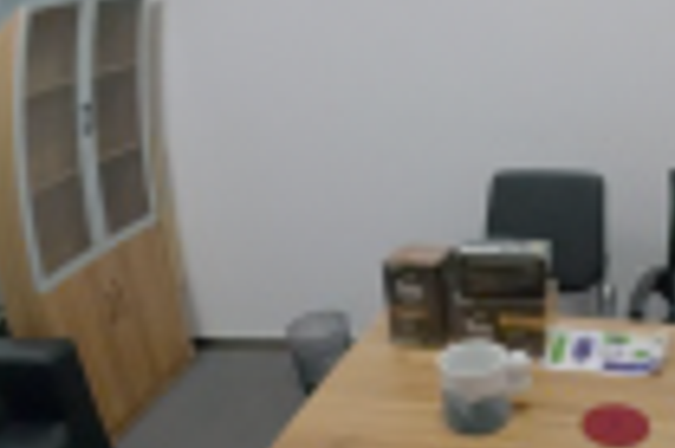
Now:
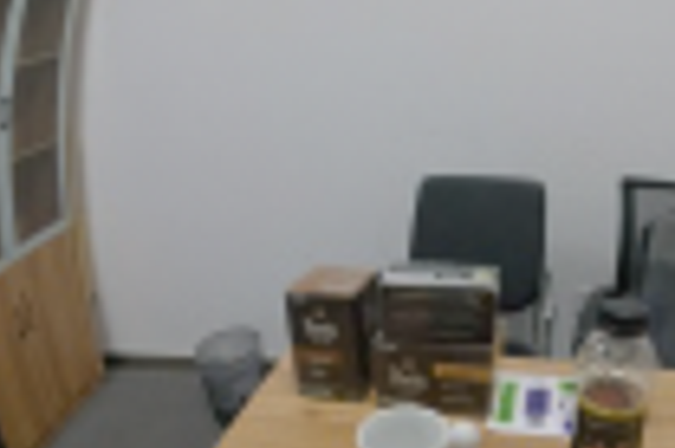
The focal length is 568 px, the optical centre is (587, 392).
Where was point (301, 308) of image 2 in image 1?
[395, 274]
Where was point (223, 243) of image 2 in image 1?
[310, 234]
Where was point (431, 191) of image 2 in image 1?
[502, 184]
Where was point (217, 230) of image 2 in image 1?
[303, 222]
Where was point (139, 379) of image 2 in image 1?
[229, 359]
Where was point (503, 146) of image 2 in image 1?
[564, 142]
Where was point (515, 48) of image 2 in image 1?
[571, 54]
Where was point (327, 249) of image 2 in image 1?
[408, 238]
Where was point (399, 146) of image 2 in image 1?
[470, 144]
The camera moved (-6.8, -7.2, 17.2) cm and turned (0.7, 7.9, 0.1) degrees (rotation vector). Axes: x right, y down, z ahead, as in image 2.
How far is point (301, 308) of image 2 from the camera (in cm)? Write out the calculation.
Same point in image 1: (395, 274)
Lens distortion: too large to triangulate
Depth ≈ 61.8 cm
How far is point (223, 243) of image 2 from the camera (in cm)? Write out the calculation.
Same point in image 1: (310, 234)
Lens distortion: too large to triangulate
Depth ≈ 172.4 cm
